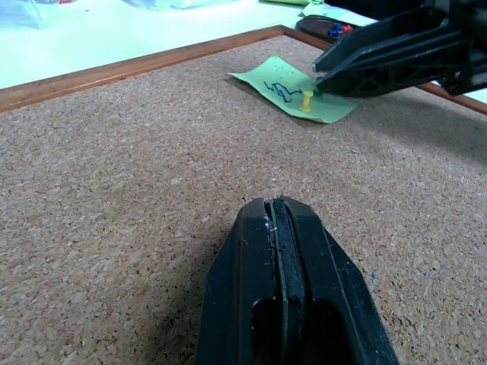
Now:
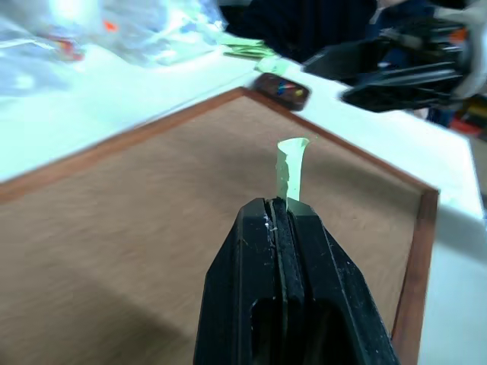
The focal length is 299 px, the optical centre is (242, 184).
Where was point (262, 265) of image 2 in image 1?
on the gripper
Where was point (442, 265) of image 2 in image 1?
out of view
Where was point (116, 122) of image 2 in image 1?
[96, 61]
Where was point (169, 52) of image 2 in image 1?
out of view
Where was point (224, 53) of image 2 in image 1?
[259, 1]
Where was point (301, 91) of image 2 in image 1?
hidden
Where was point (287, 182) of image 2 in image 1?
moved
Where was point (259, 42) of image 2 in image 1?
out of view
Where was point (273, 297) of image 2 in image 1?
on the gripper
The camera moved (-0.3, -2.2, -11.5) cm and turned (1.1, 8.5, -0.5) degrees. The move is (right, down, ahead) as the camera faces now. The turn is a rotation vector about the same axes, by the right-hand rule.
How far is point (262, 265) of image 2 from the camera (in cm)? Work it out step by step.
In image 1: it moves with the camera, so can't triangulate
Depth ≈ 6.1 cm
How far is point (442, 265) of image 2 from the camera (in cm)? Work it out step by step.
In image 1: out of view, so can't triangulate
Depth ≈ 27.2 cm
